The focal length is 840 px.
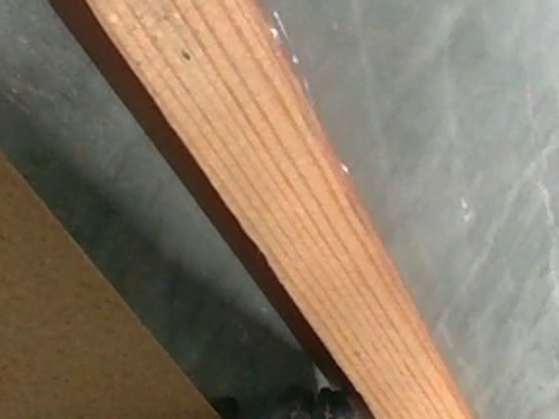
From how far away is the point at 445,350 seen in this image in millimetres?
168

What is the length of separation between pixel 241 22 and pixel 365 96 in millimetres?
34

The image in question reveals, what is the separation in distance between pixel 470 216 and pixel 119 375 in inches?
2.85

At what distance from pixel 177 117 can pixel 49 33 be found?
0.055ft

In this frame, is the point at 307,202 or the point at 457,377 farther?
the point at 457,377

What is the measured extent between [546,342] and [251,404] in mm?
82

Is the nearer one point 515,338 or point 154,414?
point 154,414

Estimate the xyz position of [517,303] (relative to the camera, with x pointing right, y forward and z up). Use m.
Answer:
(0.051, 0.175, -0.020)

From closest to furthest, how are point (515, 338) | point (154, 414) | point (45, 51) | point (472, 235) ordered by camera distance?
1. point (45, 51)
2. point (154, 414)
3. point (472, 235)
4. point (515, 338)

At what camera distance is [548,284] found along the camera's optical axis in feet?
0.590

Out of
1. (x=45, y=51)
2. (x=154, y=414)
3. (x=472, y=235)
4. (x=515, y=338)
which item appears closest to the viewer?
(x=45, y=51)

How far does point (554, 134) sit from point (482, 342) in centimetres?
4.6

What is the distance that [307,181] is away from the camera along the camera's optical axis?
0.114 meters

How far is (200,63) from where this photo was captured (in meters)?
0.100

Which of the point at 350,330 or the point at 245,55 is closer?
the point at 245,55

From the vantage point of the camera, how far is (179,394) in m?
0.126

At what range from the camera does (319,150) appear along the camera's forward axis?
11.3 cm

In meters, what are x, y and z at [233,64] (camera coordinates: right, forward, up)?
(-0.005, 0.102, 0.017)

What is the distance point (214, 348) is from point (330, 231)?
0.029 m

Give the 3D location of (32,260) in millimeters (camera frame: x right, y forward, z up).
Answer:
(-30, 104, -6)

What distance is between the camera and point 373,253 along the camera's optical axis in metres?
0.126

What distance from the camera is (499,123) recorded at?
0.489ft

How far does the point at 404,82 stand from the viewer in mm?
133
